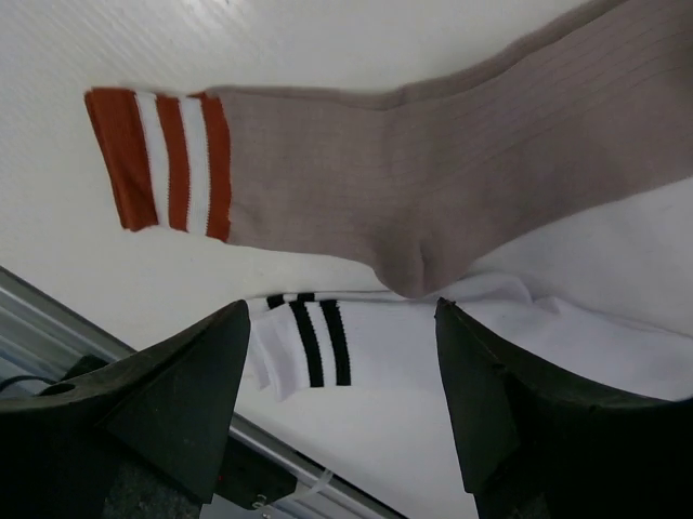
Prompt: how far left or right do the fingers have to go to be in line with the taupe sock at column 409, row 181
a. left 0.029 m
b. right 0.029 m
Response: b

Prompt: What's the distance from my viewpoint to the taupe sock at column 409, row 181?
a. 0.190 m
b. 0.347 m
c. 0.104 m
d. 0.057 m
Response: a

